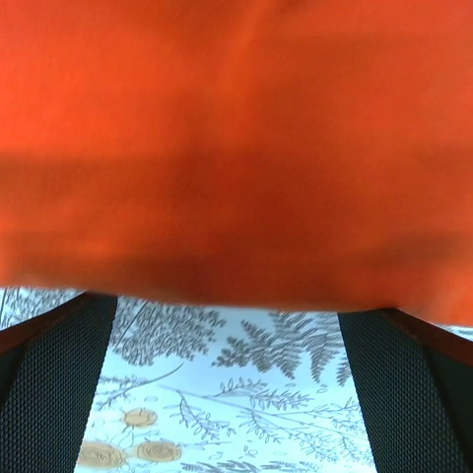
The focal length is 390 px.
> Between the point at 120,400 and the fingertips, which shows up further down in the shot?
the point at 120,400
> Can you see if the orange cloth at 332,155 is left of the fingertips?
no
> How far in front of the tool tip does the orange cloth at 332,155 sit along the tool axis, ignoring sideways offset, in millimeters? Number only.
7
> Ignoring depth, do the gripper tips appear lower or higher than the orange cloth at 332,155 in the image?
lower
